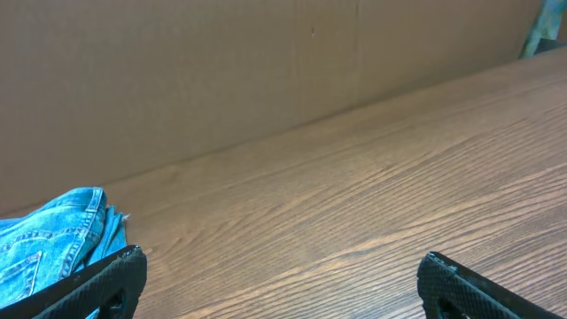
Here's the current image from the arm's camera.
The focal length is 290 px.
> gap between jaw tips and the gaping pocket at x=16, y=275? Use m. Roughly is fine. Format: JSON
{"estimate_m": 0.38}
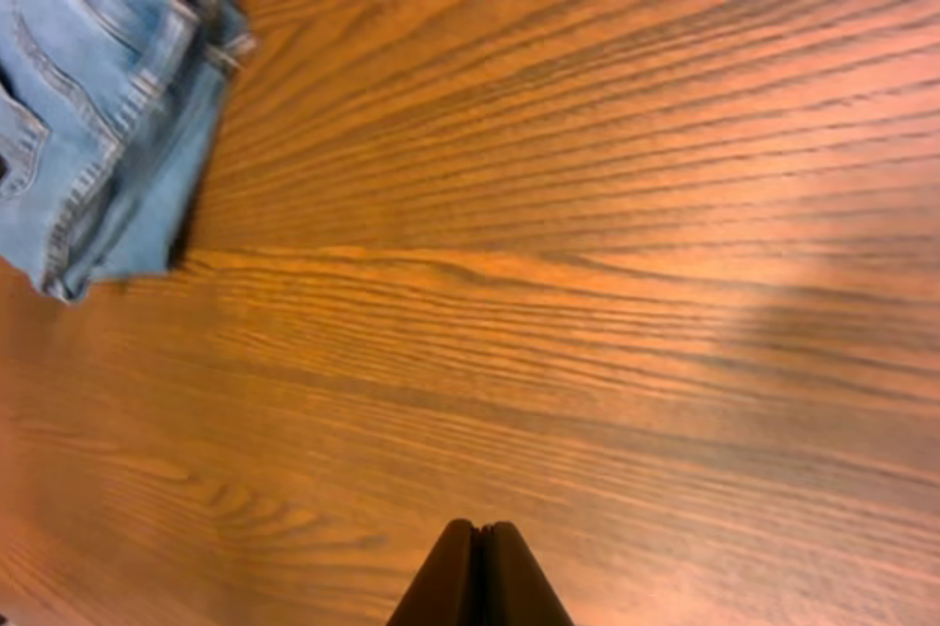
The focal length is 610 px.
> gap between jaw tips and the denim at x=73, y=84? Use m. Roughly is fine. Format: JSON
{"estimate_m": 0.42}
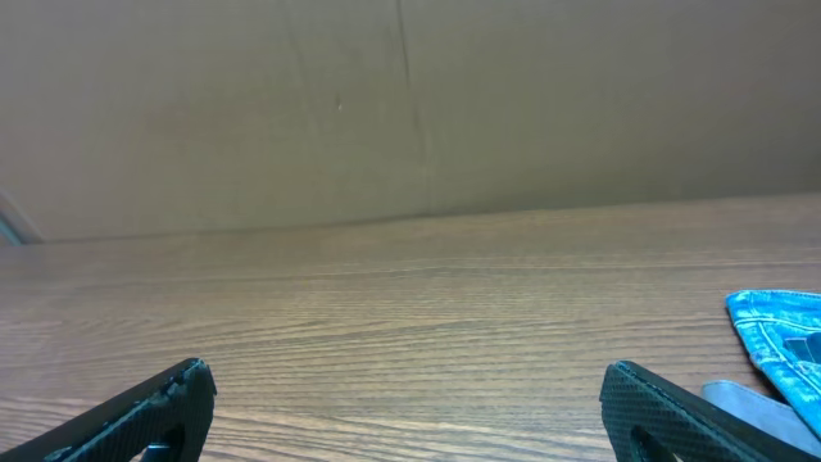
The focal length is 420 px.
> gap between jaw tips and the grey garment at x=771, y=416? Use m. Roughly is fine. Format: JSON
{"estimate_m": 0.26}
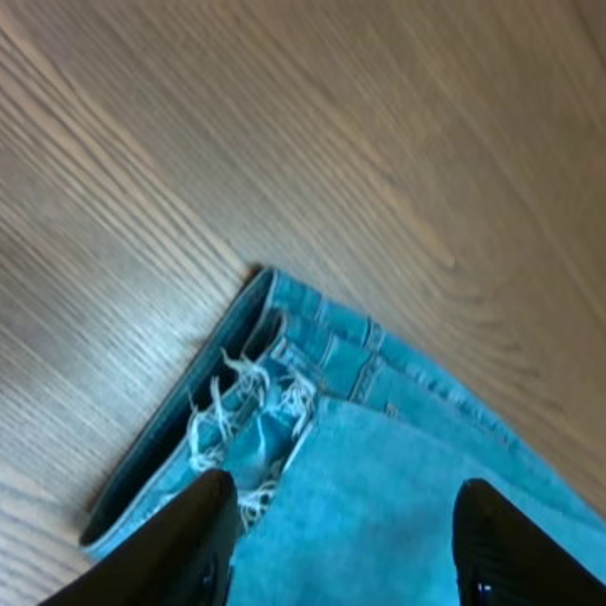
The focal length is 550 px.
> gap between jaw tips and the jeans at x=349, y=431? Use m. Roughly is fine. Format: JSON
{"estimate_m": 0.22}
